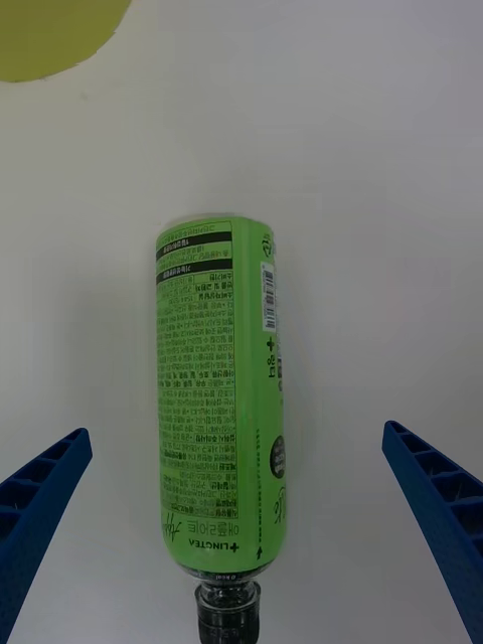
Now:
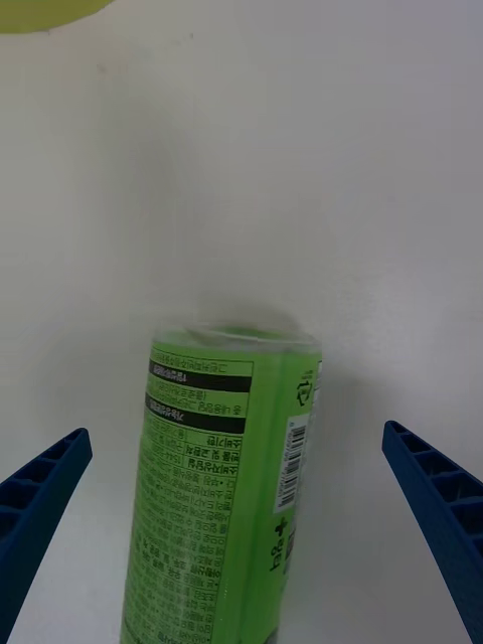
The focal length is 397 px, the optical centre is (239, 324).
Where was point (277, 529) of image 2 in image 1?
[268, 344]
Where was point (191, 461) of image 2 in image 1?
[200, 295]
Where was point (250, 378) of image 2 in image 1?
[230, 232]
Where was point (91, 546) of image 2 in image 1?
[116, 459]
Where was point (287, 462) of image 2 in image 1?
[265, 294]
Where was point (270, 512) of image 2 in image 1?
[260, 328]
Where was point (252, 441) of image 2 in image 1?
[239, 273]
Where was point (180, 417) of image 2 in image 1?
[188, 268]
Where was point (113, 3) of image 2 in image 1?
[91, 59]
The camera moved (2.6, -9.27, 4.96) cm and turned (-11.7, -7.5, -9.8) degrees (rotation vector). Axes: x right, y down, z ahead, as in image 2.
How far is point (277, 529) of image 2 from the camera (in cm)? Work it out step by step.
Same point in image 1: (268, 344)
Lens distortion: small
With the camera's turn undone = (268, 344) rotated by (11.7, 7.5, 9.8) degrees = (325, 272)
Shift in y = 272 − 529 = -257 px
Pixels from centre = 272 − 324 = -52 px
Depth = (focal length × move down − pixels from centre × move ahead) / shift = (397 × (-9.27) − (-52) × 4.96) / (-257) = (-3680.19 − (-257.92)) / (-257) = -3422.27 / (-257) = 13.3 cm
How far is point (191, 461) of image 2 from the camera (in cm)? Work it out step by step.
Same point in image 1: (200, 295)
Lens distortion: small
With the camera's turn undone = (200, 295) rotated by (11.7, 7.5, 9.8) degrees = (264, 210)
Shift in y = 210 − 461 = -251 px
Pixels from centre = 210 − 324 = -114 px
Depth = (focal length × move down − pixels from centre × move ahead) / shift = (397 × (-9.27) − (-114) × 4.96) / (-251) = (-3680.19 − (-565.44)) / (-251) = -3114.75 / (-251) = 12.4 cm
